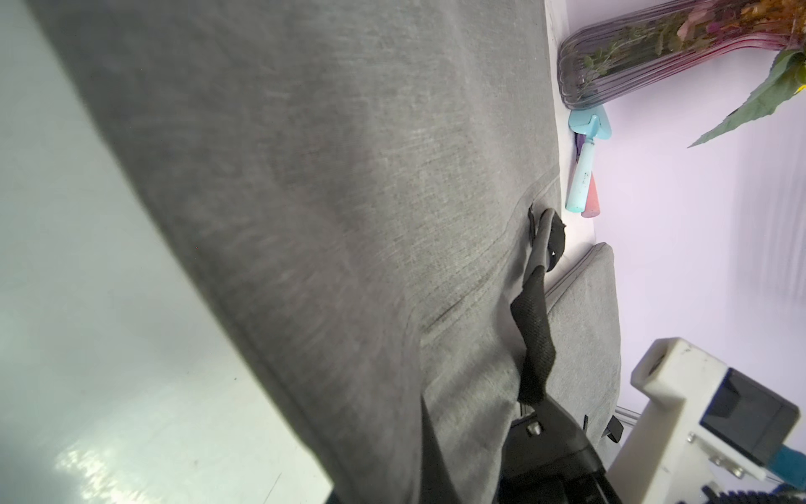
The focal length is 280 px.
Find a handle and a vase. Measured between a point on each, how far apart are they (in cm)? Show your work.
Handle: at (577, 193), depth ~ 44.7 cm
Vase: at (619, 55), depth ~ 37.7 cm
Offset across the image ~ 16.1 cm
Depth offset = 44.7 - 37.7 = 7.0 cm
Straight-line distance = sqrt(offset across the image**2 + depth offset**2) = sqrt(16.1**2 + 7.0**2) = 17.6 cm
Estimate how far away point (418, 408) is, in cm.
8.4
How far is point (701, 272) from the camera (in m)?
0.54
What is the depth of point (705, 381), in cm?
12.7
